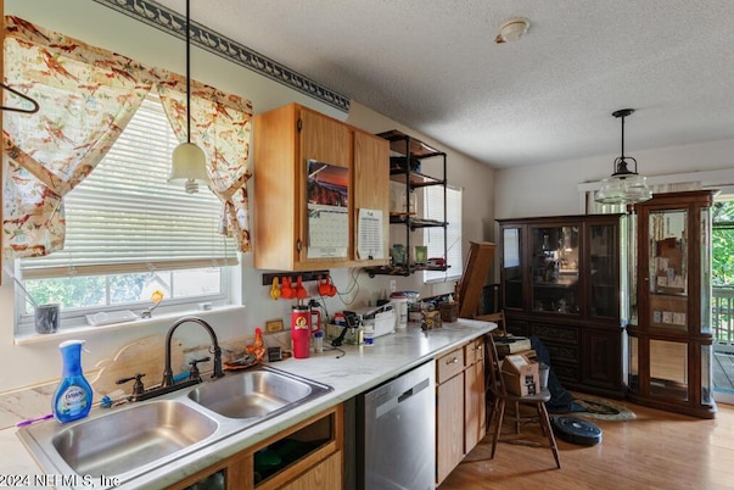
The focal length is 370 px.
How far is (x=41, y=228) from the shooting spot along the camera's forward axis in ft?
4.09

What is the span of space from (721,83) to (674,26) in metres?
0.96

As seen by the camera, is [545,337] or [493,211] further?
[493,211]

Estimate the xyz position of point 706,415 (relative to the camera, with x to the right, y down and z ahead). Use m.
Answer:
(2.85, 1.42, 3.05)

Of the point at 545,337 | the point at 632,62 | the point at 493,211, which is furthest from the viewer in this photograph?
the point at 493,211

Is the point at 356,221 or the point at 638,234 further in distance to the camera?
the point at 638,234

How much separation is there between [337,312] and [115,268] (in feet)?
4.09

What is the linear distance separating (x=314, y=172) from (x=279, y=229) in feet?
1.09

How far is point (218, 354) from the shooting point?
5.22ft

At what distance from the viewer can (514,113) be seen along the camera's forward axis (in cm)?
274

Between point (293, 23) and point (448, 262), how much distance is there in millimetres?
2662

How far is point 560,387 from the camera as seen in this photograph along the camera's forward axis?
3292 mm

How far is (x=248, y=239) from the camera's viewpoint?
1869 mm

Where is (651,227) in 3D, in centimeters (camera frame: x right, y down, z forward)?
(261, -16, 333)

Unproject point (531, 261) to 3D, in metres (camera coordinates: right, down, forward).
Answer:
(1.76, 0.18, 3.93)

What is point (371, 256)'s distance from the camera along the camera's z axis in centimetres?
219

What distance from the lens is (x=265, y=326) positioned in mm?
1979

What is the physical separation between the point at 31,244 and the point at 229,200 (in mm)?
743

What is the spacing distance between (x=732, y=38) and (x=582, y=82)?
25.7 inches

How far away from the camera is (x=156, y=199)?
1.61m

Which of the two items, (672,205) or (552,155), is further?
(552,155)

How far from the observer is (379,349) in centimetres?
206

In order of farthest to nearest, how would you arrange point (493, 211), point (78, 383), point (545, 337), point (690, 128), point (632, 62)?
point (493, 211), point (545, 337), point (690, 128), point (632, 62), point (78, 383)
